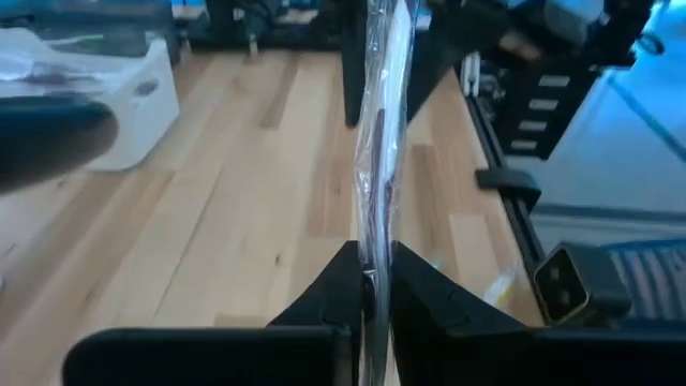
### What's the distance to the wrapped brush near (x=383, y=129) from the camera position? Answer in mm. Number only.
102

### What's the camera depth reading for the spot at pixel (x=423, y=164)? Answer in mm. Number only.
365

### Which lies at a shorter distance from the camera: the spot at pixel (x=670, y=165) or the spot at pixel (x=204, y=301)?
spot at pixel (x=204, y=301)

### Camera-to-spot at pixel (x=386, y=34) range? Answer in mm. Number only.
106

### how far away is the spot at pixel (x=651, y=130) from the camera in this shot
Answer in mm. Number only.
1942

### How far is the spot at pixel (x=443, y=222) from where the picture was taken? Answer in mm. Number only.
310

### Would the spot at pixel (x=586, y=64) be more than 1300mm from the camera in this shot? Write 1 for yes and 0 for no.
0

